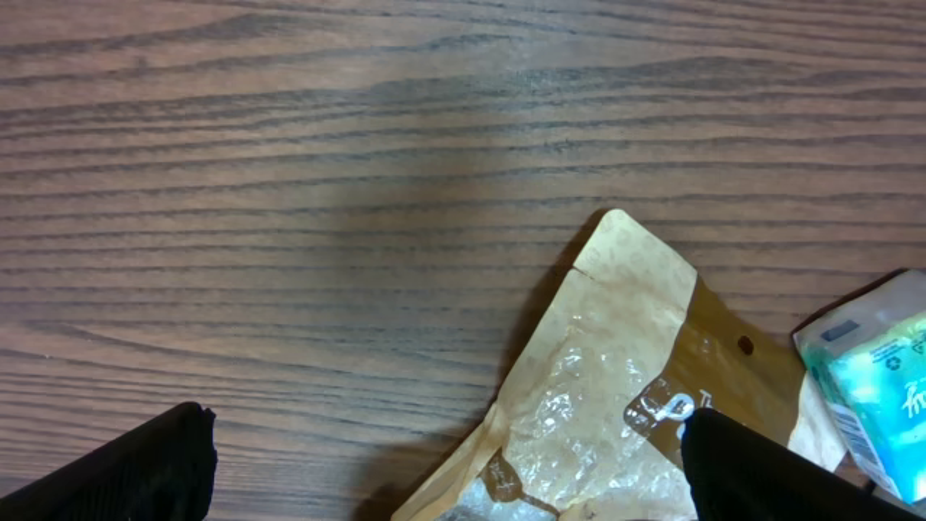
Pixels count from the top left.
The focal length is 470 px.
Please estimate the fingertips' distance from the pale blue packet at (863, 342). Answer: I estimate 15.9 centimetres.
